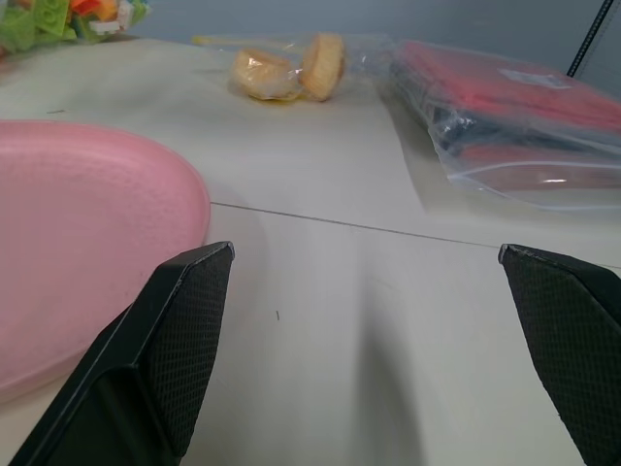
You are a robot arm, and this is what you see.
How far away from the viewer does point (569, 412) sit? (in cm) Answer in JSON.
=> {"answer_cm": 7.2}
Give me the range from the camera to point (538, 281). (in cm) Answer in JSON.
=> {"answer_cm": 8.4}
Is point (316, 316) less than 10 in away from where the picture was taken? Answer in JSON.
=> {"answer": true}
